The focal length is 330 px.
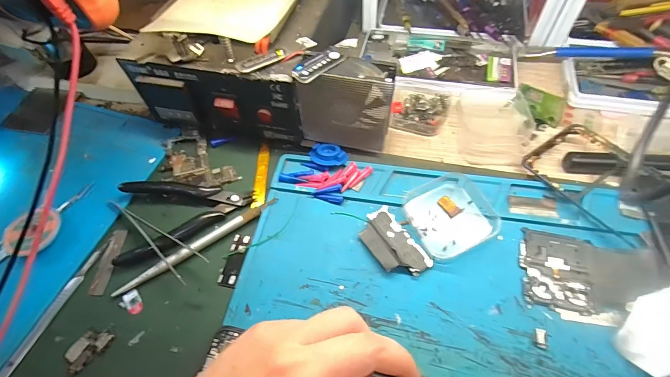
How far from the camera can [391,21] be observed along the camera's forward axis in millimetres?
429

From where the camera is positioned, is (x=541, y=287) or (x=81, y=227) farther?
(x=81, y=227)

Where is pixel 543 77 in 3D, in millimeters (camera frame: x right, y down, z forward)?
(238, -126, 379)

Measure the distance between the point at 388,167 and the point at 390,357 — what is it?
170mm

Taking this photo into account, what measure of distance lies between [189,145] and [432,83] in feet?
0.881

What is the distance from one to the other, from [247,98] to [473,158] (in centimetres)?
21.6

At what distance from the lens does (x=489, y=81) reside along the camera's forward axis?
1.213 ft

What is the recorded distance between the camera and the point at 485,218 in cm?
27.3

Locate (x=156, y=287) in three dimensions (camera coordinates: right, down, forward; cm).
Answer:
(-14.3, 7.9, 26.6)

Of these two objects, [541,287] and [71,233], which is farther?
[71,233]

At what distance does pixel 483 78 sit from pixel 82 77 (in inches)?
17.77

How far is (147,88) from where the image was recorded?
1.004ft

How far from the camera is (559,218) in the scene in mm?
272

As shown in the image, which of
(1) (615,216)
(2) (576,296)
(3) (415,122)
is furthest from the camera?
(3) (415,122)

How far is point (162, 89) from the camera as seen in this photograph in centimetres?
30.6

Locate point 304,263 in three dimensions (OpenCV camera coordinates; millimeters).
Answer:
(-25, 60, 266)

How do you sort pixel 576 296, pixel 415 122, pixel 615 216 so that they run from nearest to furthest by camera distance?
pixel 576 296 → pixel 615 216 → pixel 415 122

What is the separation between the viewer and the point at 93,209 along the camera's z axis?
0.984 ft

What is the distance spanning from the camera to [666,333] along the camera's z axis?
0.692ft

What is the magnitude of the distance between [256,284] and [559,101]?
0.355 m

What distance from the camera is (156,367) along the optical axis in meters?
0.234

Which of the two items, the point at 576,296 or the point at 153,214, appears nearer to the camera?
the point at 576,296

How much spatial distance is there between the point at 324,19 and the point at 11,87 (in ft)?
1.226
